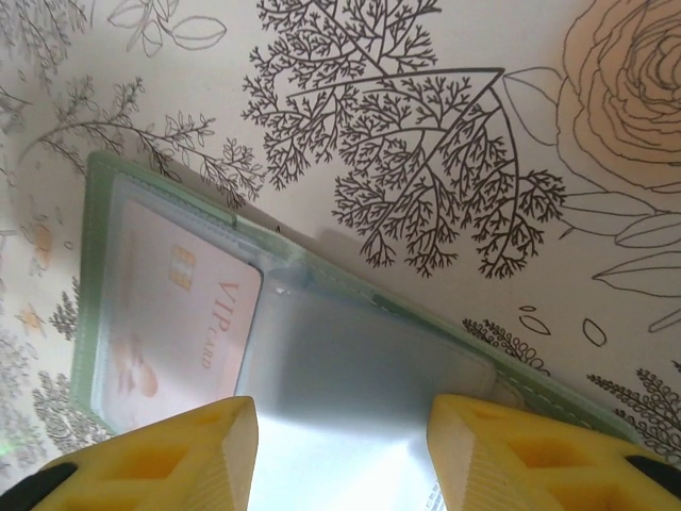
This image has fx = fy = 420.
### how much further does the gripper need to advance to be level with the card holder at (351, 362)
9 millimeters.

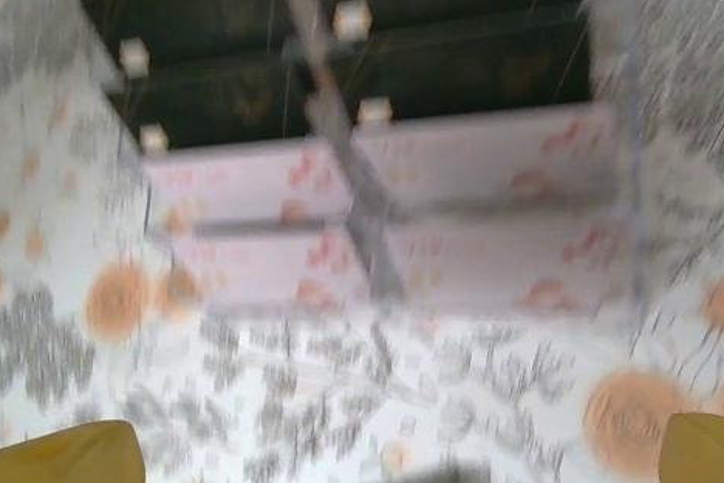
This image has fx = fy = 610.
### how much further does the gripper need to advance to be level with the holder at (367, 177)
141 millimeters.

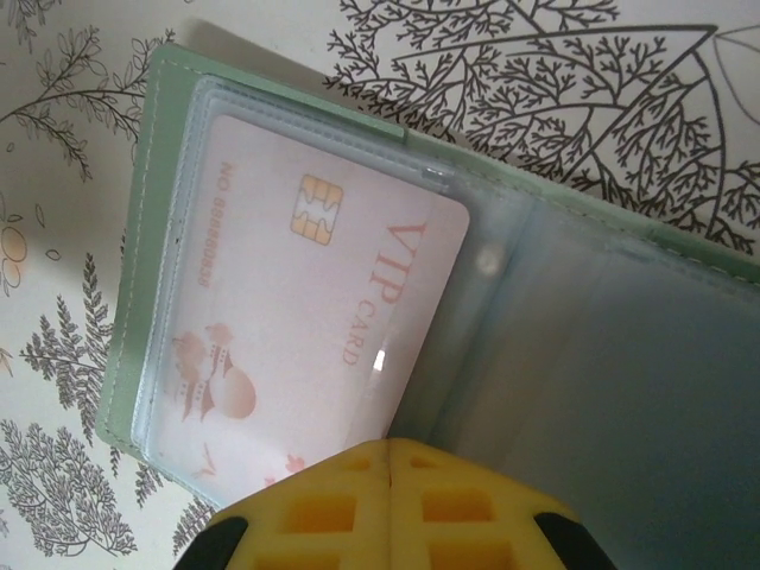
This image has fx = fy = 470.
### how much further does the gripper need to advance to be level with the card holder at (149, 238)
34 millimeters.

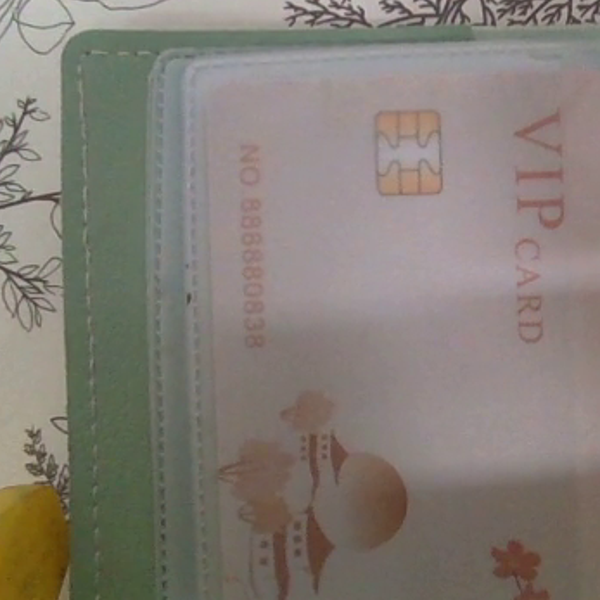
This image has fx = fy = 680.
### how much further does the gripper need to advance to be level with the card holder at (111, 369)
10 millimeters.

